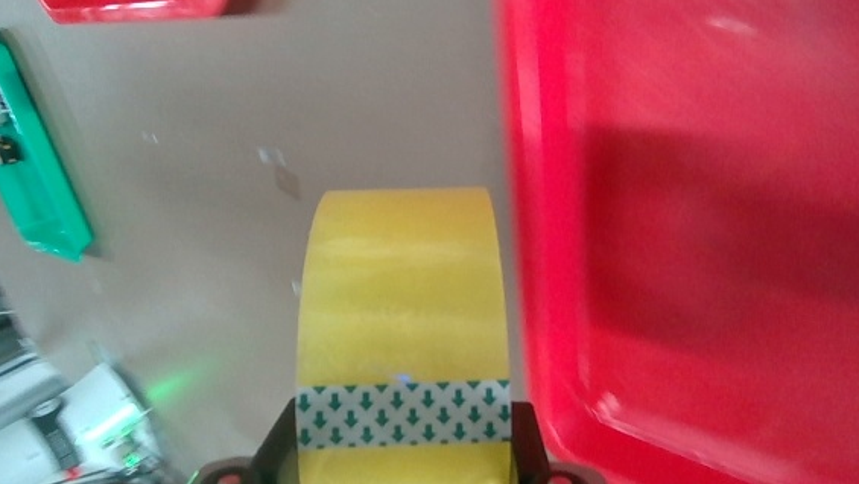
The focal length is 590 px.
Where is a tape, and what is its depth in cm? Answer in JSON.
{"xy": [405, 308], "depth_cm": 13.4}
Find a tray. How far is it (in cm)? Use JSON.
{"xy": [754, 233], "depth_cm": 25.9}
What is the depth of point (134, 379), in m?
1.037
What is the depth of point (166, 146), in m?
0.587
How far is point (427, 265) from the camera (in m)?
0.139
